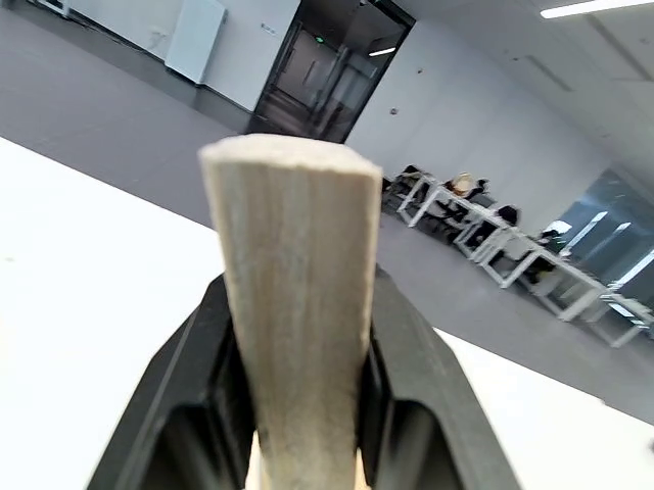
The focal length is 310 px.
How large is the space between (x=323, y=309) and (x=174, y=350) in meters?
0.029

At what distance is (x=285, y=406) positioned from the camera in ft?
0.211

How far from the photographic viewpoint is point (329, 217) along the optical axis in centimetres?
5.3

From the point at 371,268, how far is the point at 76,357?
0.255 m

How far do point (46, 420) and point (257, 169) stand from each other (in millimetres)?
231

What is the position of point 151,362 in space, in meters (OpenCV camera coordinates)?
(-0.032, 0.020, 0.058)

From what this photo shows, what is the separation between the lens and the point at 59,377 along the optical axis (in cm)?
20.3

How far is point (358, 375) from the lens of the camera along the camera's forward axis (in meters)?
0.061

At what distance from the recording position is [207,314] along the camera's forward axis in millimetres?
64

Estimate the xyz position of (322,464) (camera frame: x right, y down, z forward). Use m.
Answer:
(0.000, 0.048, 0.072)

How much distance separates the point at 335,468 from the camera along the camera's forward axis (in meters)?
0.072

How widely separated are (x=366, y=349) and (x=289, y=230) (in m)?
0.027

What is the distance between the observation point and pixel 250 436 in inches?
2.60

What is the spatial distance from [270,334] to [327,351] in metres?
0.011

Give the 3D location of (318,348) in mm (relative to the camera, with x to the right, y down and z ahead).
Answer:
(-1, 17, 59)

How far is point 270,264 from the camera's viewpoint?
0.179 feet

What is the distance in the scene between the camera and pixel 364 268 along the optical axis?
0.055 metres
